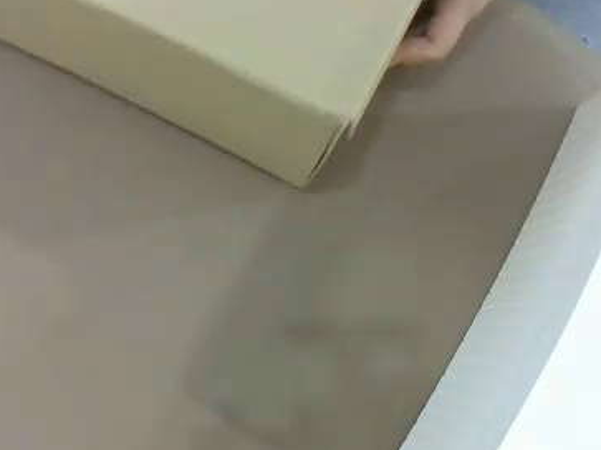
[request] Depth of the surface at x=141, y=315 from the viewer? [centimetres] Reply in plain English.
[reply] 37.9 cm from the camera.
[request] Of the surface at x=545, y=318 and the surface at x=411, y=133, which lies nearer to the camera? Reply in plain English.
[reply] Looks like the surface at x=545, y=318.
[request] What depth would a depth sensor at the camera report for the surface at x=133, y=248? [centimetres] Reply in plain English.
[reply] Roughly 38.4 cm.
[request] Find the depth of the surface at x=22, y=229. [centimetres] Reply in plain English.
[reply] The surface at x=22, y=229 sits about 39.0 cm away.
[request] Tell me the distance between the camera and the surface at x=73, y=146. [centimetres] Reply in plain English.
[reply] Depth: 39.5 cm.
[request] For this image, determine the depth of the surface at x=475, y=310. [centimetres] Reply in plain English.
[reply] Close to 36.8 cm.
